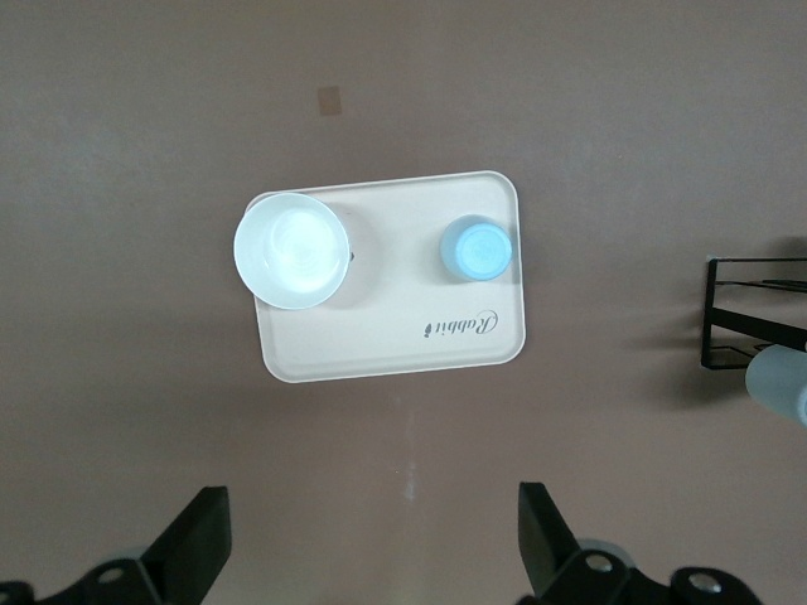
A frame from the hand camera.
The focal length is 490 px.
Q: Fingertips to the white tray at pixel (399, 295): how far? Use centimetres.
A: 41.1 centimetres
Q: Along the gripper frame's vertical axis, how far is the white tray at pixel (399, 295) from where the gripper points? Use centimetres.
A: 4.1 centimetres up
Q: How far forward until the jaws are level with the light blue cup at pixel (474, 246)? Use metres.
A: 0.312 metres
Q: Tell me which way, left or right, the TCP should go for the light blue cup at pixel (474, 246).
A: right
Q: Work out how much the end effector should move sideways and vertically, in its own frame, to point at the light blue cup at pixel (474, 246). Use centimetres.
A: 7.4 centimetres right, 9.4 centimetres up
